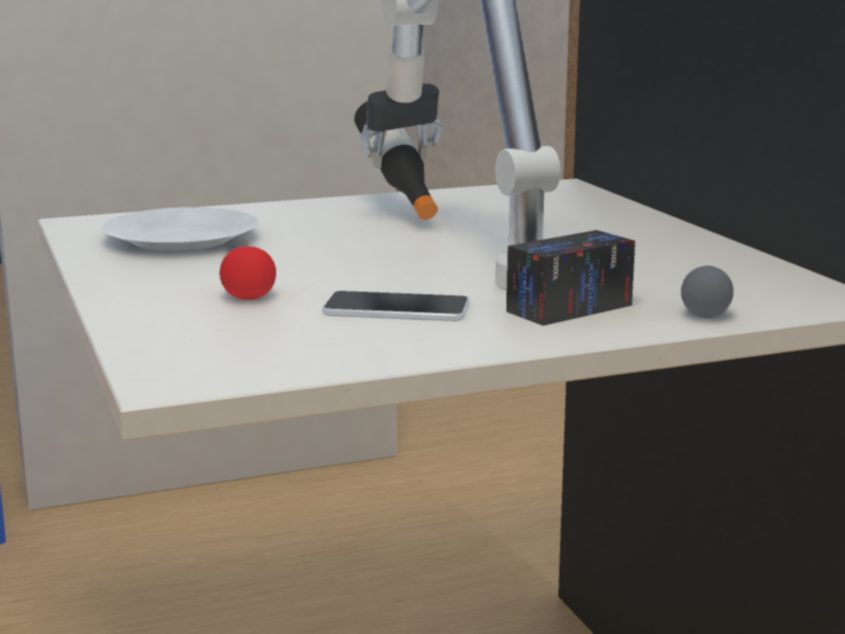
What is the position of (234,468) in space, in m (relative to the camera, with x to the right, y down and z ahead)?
(-0.419, 0.337, 2.901)

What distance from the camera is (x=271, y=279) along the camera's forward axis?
4.827 ft

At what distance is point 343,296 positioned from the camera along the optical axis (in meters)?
1.472

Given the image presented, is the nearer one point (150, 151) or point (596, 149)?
point (596, 149)

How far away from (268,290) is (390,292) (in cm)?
13.9

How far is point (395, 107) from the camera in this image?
1.782m

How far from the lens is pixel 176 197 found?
105.70 inches

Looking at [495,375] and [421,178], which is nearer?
[495,375]

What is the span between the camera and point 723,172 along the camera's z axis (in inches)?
69.55

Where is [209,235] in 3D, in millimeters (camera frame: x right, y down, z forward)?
(-290, -111, 1768)

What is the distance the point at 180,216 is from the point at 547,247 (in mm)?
642

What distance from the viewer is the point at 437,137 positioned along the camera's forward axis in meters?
1.858

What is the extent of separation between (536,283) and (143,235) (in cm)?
63.2

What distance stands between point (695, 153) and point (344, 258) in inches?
20.98

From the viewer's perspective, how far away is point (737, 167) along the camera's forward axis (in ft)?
5.697

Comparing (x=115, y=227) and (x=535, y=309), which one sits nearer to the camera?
(x=535, y=309)

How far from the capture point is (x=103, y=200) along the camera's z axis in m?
2.633
